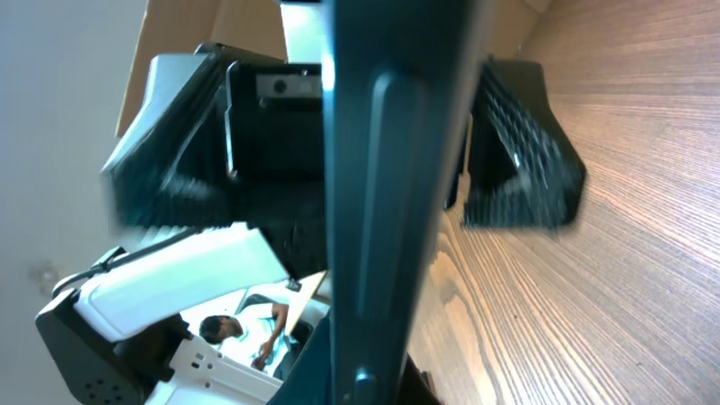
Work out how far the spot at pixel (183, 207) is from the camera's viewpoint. approximately 0.10 m
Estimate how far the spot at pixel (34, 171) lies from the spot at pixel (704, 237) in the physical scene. approximately 2.96 m
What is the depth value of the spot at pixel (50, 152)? approximately 2.18 m
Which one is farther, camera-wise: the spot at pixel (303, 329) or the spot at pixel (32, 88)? the spot at pixel (303, 329)
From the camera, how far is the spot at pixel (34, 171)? approximately 2.21 m
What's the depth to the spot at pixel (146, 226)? approximately 0.09 m
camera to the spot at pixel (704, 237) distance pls approximately 0.30 m
